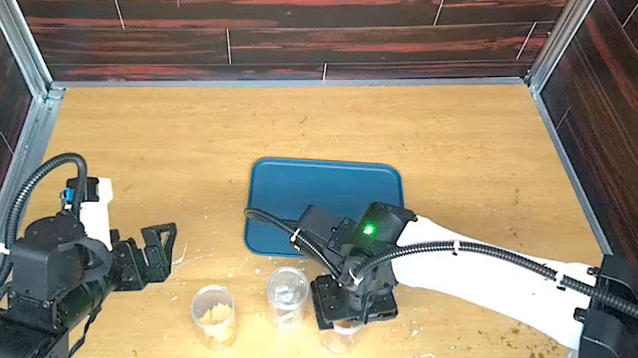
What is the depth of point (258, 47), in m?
1.16
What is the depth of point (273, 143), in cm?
111.9
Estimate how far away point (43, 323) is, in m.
0.50
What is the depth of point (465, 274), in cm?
49.8
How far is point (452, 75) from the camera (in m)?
1.27
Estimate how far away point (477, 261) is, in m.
0.50
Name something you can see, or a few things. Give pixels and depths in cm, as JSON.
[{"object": "clear jar with yellow snacks", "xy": [213, 305], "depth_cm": 81.9}]
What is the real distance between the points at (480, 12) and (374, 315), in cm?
71.1
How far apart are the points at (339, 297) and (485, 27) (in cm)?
74.4
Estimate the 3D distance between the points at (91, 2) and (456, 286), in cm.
88.6
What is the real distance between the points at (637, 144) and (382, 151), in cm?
45.2
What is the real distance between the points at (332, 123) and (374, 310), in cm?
52.3
